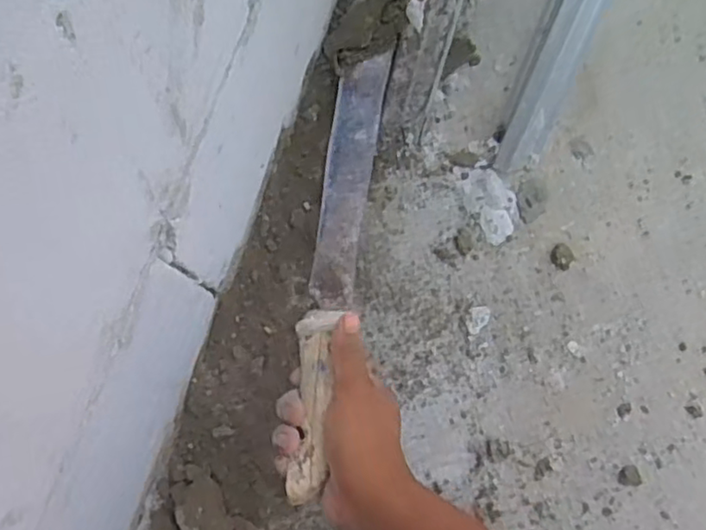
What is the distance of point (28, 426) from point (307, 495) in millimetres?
198

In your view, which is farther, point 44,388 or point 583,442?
point 583,442

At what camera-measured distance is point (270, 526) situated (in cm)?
53.3

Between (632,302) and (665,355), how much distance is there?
5.1cm

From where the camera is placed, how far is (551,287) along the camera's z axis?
22.43 inches

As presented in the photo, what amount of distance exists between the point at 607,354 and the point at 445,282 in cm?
14.8

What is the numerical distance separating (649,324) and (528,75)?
23.4 centimetres

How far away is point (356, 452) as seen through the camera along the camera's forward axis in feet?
1.313

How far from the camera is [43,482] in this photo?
0.310 m

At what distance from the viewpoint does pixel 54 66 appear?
206 millimetres

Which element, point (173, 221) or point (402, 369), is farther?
point (402, 369)

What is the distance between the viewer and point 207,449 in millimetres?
535

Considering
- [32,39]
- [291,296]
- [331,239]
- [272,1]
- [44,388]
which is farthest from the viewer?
[291,296]

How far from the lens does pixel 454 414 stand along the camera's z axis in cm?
55.0

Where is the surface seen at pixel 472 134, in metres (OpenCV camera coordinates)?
(0.108, -0.118, 0.596)

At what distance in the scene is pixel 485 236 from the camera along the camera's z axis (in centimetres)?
57.4

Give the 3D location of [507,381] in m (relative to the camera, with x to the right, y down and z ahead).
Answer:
(0.130, 0.097, 0.554)

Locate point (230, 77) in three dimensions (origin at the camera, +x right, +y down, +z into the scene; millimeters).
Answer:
(-70, -107, 376)

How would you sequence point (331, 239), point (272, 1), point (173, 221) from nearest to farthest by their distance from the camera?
point (173, 221) → point (272, 1) → point (331, 239)

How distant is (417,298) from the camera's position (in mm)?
568

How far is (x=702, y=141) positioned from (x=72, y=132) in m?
0.561

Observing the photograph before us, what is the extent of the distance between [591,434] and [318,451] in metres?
0.250

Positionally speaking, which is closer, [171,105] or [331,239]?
[171,105]
